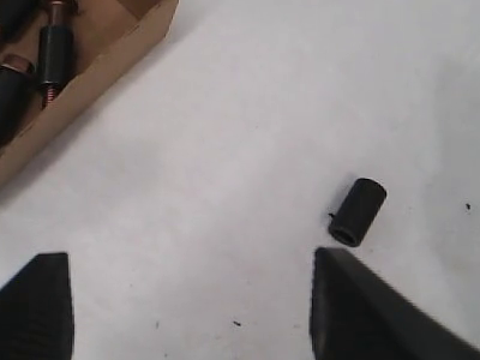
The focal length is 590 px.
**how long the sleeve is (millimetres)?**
38 mm

